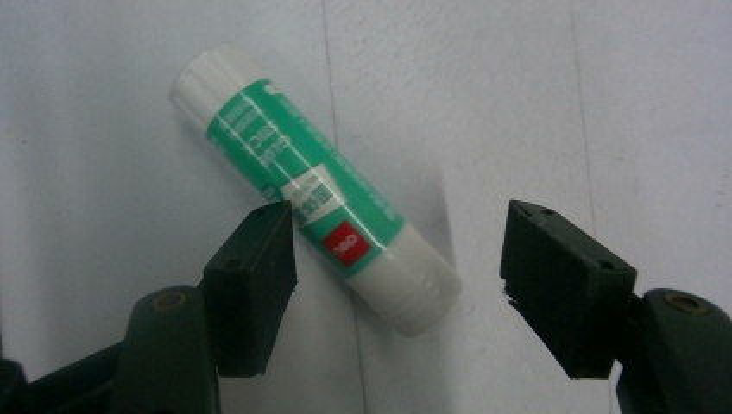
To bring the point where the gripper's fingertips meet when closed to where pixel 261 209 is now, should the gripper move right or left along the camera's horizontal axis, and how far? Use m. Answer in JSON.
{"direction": "left", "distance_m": 0.035}

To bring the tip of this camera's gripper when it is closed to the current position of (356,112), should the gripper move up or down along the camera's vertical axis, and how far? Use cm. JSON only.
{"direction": "up", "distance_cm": 3.9}

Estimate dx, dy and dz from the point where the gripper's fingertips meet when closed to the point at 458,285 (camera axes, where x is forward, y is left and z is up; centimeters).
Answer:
(0.1, -1.9, -1.7)

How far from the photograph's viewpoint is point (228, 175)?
0.411ft

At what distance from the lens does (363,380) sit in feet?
0.430

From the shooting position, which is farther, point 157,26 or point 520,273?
point 157,26

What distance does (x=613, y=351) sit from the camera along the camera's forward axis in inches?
2.72

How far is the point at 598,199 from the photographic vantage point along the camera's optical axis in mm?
143

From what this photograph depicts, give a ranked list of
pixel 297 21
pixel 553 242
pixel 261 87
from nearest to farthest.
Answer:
pixel 553 242
pixel 261 87
pixel 297 21

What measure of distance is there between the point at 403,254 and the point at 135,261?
0.284ft

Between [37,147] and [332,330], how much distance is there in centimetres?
11.1

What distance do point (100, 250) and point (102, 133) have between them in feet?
0.124

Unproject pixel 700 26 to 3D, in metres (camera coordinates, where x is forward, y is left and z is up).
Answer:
(0.148, -0.132, 0.071)

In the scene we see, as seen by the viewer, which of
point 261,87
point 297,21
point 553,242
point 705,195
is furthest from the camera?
point 705,195

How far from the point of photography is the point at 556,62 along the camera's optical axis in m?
0.140

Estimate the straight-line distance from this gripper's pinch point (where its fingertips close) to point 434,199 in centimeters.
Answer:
2.9

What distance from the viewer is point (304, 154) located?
0.102 m

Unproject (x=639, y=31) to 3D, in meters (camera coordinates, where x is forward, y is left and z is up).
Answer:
(0.145, -0.106, 0.068)

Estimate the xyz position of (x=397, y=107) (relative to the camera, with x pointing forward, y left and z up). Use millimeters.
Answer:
(132, -11, 35)

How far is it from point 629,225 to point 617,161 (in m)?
0.025

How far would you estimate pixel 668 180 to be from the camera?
14.7cm

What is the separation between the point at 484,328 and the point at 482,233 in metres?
0.035

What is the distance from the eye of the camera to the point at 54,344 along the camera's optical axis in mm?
118

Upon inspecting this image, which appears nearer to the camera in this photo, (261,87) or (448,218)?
(261,87)

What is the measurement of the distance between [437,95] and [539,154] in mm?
44

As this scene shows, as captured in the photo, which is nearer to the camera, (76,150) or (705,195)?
(76,150)

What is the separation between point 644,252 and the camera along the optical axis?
14.6 cm
